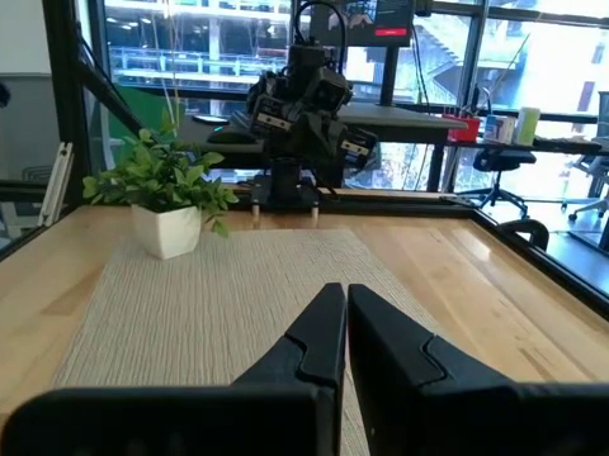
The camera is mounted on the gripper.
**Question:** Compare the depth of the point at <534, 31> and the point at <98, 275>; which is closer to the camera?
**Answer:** The point at <98, 275>.

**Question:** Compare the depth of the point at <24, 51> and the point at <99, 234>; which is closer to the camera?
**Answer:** The point at <99, 234>.

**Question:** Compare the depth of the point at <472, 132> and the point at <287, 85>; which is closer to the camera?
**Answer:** The point at <287, 85>.

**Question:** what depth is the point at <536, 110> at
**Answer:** 245 centimetres.

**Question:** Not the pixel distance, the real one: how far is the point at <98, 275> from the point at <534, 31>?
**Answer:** 409 centimetres.

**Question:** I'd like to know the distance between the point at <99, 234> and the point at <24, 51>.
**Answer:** 265 centimetres.

